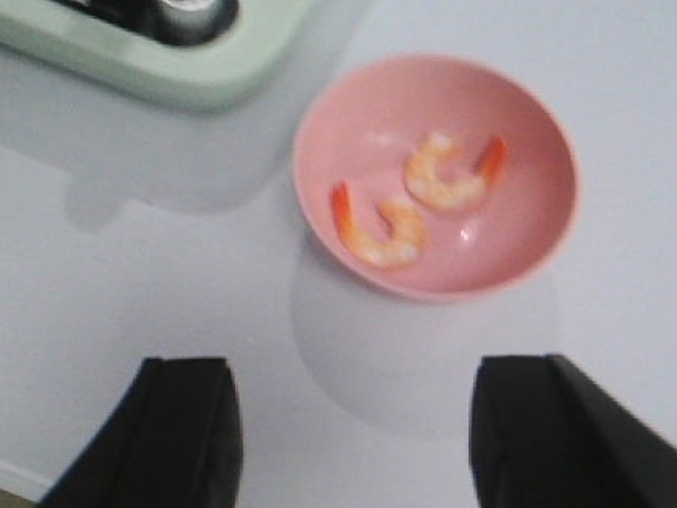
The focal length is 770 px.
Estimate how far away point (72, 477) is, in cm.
9.3
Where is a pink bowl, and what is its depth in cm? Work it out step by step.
Position in the image: (549, 171)
Edges: (395, 56), (474, 294)
Size in the image = √((474 - 395)² + (294 - 56)²) = 251 px
Physical size ≈ 12.3 cm
Distance from the camera = focal length · physical size / size in the image = 770 · 12.3 / 251 = 37.7 cm
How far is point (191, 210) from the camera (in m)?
0.398
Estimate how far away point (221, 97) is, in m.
0.380
